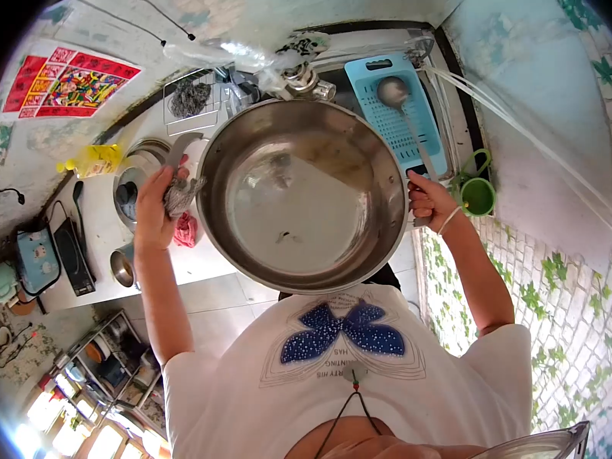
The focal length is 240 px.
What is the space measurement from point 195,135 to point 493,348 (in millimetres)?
509

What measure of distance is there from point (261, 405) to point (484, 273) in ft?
1.163

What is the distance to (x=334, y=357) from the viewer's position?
0.225m

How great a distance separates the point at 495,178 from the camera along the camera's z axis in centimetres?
47.0

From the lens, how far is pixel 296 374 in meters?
0.212

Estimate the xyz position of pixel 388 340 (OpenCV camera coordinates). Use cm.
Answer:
(9.0, 12.3, 22.9)

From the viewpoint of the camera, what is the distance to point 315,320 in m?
0.298

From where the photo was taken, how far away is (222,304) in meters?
1.629

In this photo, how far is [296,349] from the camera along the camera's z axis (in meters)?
0.246

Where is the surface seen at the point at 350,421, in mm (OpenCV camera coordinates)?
(37, 170, 155)

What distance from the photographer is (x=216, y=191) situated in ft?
1.223

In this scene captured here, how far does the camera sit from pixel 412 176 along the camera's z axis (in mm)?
379

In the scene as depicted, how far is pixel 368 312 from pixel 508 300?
24.3cm

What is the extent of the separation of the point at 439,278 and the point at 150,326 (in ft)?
4.083

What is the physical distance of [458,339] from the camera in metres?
0.896

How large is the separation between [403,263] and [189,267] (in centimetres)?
131.8

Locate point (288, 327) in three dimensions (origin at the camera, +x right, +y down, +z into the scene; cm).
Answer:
(-2.3, 12.5, 28.3)
